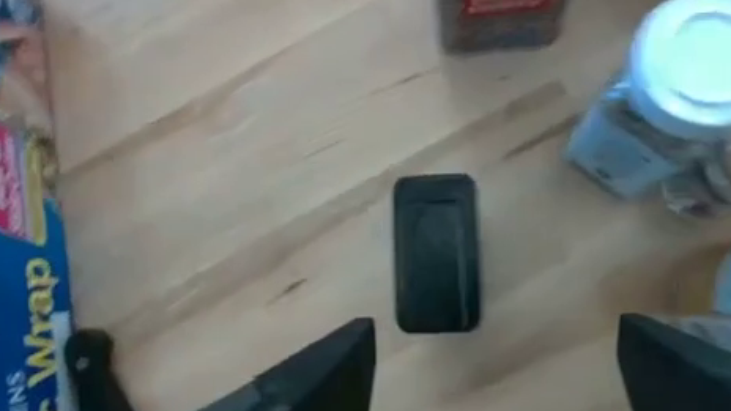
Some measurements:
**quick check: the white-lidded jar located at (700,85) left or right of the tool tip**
right

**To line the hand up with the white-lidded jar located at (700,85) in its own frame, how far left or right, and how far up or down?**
6.8 centimetres right, 5.0 centimetres up

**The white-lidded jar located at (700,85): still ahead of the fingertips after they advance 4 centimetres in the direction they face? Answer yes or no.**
yes

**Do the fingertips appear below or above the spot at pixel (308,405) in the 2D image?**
above

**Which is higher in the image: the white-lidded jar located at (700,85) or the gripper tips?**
the white-lidded jar located at (700,85)

